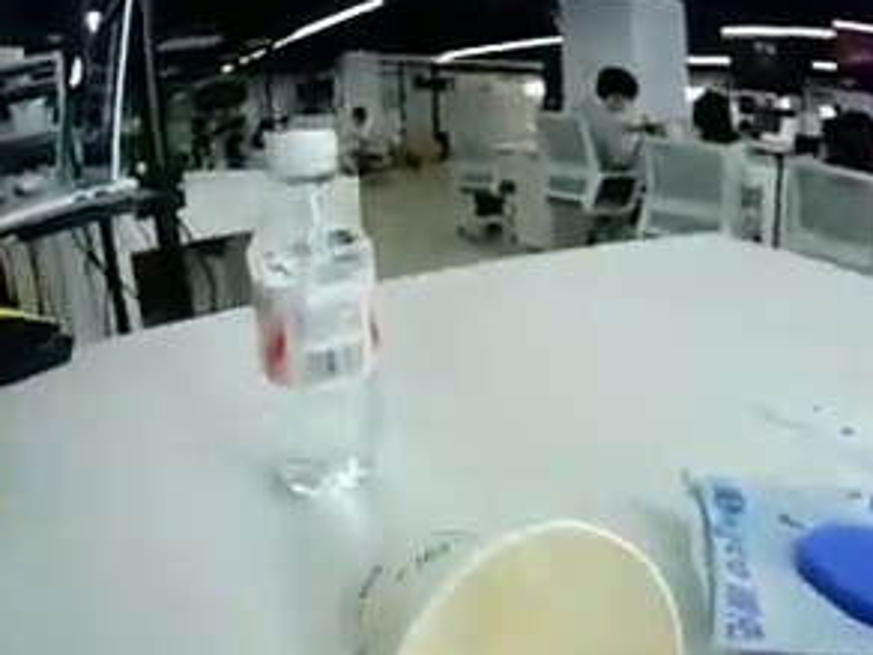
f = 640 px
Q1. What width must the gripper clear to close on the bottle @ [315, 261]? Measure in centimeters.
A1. 5.3 cm.

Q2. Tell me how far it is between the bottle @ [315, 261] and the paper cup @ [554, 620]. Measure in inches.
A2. 7.7 in.

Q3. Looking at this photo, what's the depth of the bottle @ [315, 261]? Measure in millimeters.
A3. 272 mm.

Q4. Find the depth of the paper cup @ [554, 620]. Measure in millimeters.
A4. 121 mm.

